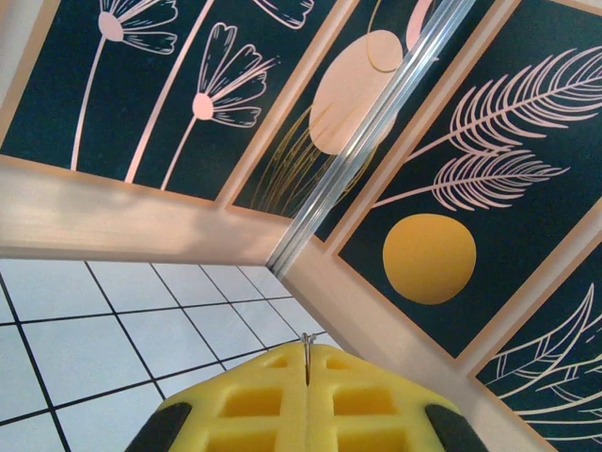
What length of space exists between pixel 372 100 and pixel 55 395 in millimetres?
705

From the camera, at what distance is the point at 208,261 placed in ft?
2.362

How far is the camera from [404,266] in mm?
748

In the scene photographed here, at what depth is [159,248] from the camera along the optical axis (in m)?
0.608

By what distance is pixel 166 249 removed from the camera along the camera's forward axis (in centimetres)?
62.0

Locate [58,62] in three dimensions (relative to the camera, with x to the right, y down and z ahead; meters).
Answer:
(-0.236, -0.162, 0.362)

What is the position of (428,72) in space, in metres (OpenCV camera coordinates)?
(0.264, -0.319, 0.756)

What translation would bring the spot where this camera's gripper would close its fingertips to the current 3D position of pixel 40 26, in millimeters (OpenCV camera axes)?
(-238, -218, 243)

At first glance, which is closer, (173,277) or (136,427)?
(136,427)

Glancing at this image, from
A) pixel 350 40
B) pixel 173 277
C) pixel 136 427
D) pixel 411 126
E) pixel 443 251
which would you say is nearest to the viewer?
pixel 136 427

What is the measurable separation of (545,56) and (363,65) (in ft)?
1.041

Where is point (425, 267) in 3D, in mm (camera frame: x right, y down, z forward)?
(247, 78, 725)

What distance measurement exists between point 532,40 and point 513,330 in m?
0.518

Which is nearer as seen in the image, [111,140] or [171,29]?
[171,29]

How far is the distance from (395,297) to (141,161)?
531 mm

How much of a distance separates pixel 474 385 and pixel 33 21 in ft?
2.605

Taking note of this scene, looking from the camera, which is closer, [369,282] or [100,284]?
[100,284]

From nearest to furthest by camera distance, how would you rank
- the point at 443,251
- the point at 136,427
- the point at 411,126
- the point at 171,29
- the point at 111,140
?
the point at 136,427
the point at 171,29
the point at 111,140
the point at 443,251
the point at 411,126

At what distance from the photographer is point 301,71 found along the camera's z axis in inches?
23.08

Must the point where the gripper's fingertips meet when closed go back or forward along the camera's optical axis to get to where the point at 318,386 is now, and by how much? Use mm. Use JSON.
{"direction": "back", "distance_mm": 24}

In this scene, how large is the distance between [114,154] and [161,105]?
0.276ft

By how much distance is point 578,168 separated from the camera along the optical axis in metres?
0.610

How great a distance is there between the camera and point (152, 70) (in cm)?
42.8

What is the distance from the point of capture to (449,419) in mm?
60

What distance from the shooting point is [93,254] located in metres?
0.522

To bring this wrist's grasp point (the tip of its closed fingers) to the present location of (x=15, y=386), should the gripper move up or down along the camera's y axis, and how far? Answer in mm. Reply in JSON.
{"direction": "down", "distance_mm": 98}

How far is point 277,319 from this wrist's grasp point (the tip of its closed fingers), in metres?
0.579
